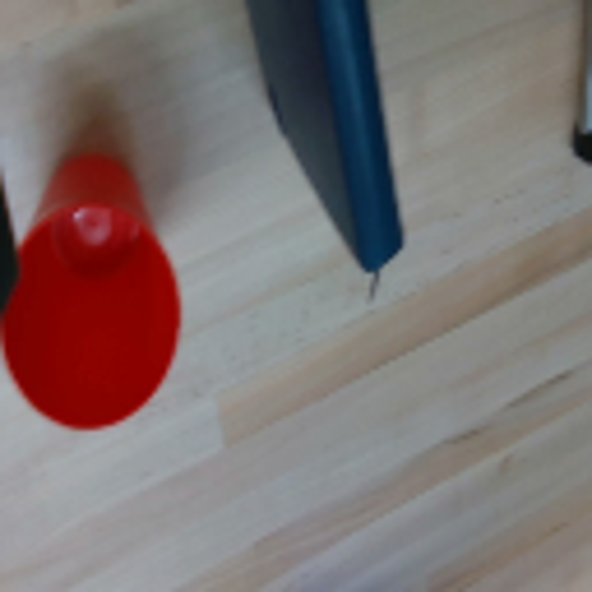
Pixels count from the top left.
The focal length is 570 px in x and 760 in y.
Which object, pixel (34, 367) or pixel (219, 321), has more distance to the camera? pixel (219, 321)
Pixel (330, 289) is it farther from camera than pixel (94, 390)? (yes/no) yes
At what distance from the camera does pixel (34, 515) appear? 37.3 cm
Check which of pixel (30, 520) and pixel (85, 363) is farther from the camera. pixel (30, 520)
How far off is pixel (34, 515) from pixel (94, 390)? 13.8 cm
